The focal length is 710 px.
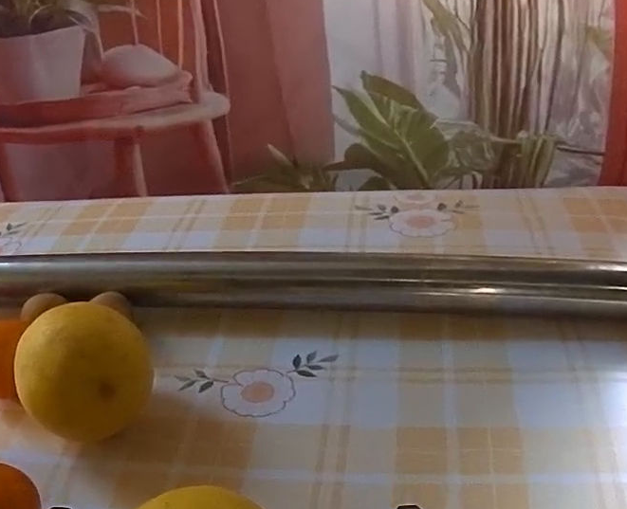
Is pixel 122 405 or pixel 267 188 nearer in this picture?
pixel 122 405

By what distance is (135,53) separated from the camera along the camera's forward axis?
2.337 feet

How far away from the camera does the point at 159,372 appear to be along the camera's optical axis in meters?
0.306

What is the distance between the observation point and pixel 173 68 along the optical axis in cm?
72.0

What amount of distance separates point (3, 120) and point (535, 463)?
2.405 ft

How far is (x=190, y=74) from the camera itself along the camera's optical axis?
28.38 inches

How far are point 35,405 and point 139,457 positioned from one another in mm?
46

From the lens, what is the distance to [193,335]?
326mm

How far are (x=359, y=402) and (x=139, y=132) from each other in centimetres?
55.7

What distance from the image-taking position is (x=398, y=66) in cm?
68.0

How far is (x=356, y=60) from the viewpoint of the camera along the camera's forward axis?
687 millimetres

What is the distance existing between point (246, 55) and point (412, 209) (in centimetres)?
35.5

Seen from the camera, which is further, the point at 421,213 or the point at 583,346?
the point at 421,213

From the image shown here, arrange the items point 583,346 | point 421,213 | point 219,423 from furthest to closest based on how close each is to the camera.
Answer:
point 421,213 > point 583,346 > point 219,423

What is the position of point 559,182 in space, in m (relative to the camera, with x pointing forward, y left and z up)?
(0.691, -0.250, 0.078)

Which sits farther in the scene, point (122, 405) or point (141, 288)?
point (141, 288)

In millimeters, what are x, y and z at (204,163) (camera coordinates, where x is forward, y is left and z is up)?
(771, 118, 101)

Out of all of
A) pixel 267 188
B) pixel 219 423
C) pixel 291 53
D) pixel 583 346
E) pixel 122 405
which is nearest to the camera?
pixel 122 405

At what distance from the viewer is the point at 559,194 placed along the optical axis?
436 millimetres

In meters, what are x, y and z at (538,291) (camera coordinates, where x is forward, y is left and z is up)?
(0.309, -0.102, -0.015)

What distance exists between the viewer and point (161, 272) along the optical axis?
1.087 ft

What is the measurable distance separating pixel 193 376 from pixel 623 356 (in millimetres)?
191
